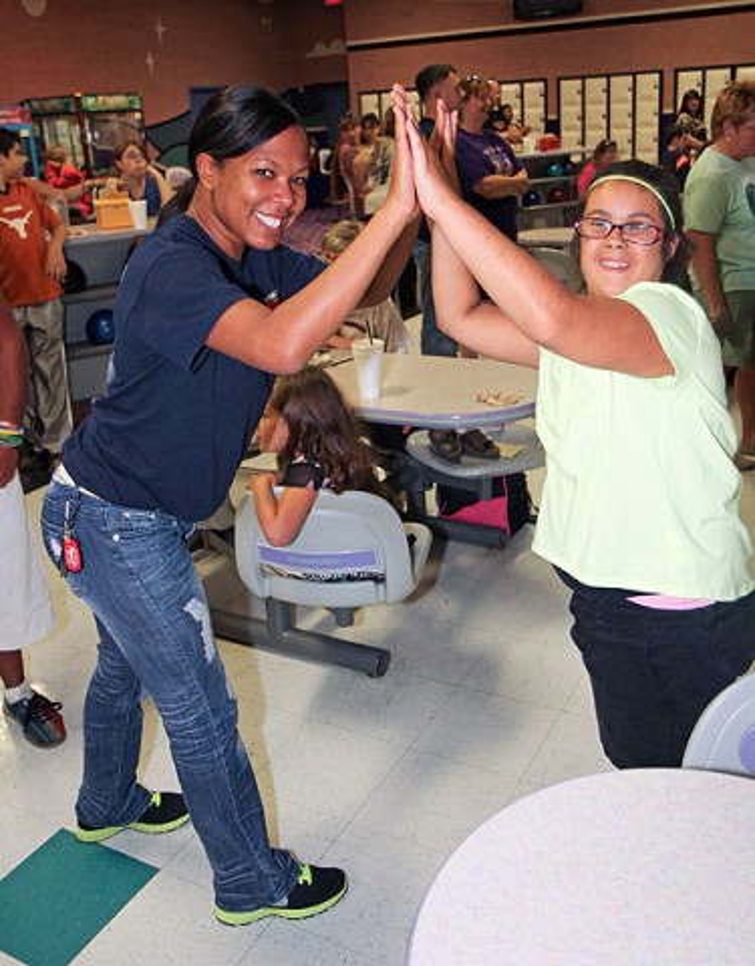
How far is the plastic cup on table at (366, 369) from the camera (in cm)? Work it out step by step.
Edge pixels: (367, 337), (367, 402)
True size ≈ 20.9 cm
Apparent size = 402 - 337 = 65 px
Focal length ≈ 940 px
Distance = focal length * true size / apparent size = 940 * 20.9 / 65 = 302.2 cm
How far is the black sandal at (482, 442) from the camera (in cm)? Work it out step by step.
Edge pixels: (460, 440), (499, 449)
True size ≈ 14.1 cm
Apparent size = sqrt((499 - 460)^2 + (449 - 440)^2) = 40 px
Distance = focal length * true size / apparent size = 940 * 14.1 / 40 = 331.4 cm
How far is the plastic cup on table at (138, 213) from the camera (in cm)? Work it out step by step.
Edge pixels: (137, 200), (140, 230)
True size ≈ 18.4 cm
Apparent size = sqrt((140 - 137)^2 + (230 - 200)^2) = 30 px
Distance = focal length * true size / apparent size = 940 * 18.4 / 30 = 576.5 cm
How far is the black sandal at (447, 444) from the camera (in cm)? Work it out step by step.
Edge pixels: (430, 445), (461, 445)
True size ≈ 11.1 cm
Apparent size = 461 - 430 = 31 px
Distance = focal length * true size / apparent size = 940 * 11.1 / 31 = 336.6 cm
